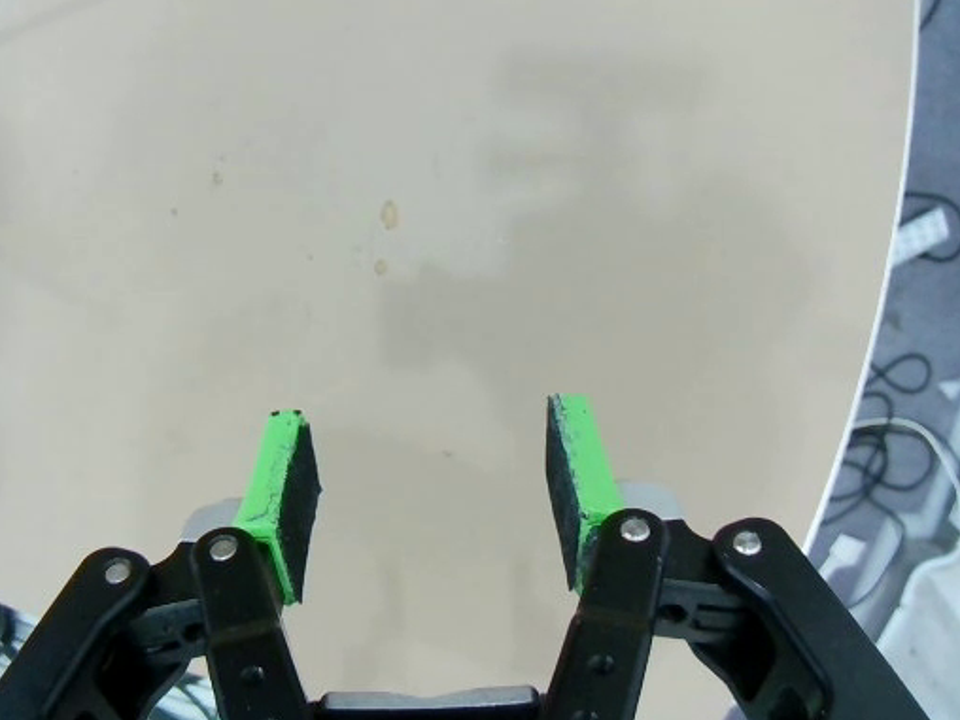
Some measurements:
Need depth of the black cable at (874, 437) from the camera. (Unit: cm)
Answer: 106.5
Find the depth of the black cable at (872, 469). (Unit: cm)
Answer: 107.8
